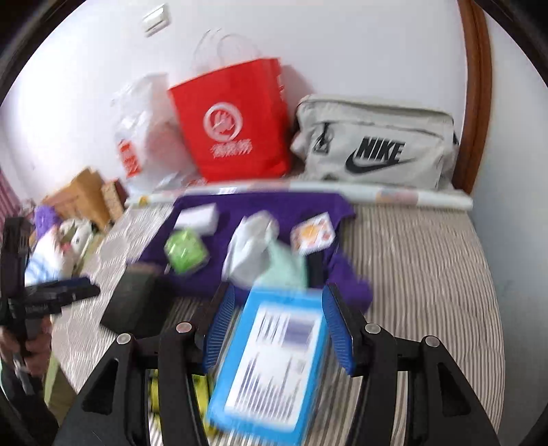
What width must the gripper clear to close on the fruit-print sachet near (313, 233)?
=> It's about 7 cm across.
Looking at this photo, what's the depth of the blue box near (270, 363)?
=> It's about 16 cm away.
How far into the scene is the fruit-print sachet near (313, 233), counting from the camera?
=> Depth: 32 cm.
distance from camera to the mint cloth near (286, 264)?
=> The mint cloth near (286, 264) sits about 27 cm away.
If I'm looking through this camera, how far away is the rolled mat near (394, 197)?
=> Around 34 cm.
